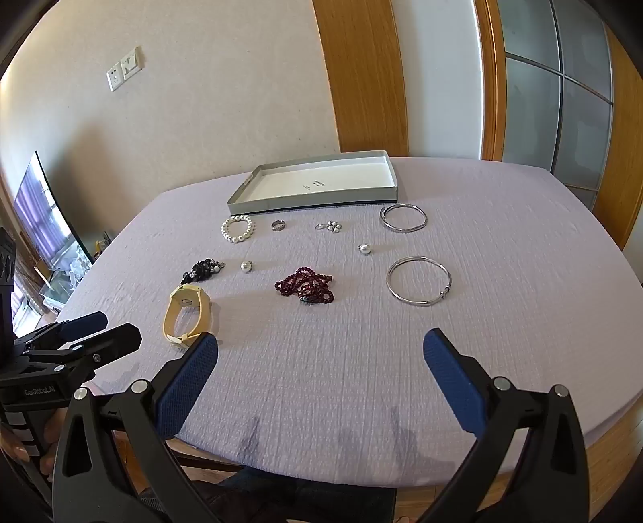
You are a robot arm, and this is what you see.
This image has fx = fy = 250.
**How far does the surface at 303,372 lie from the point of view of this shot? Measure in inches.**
8.4 in

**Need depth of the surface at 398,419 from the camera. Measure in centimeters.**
16.7 cm

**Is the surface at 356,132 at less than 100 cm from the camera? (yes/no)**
yes

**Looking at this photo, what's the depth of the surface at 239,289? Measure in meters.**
0.306 m

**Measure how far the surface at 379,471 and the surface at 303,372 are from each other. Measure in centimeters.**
11.5 cm

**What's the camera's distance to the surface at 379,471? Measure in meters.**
0.138 m

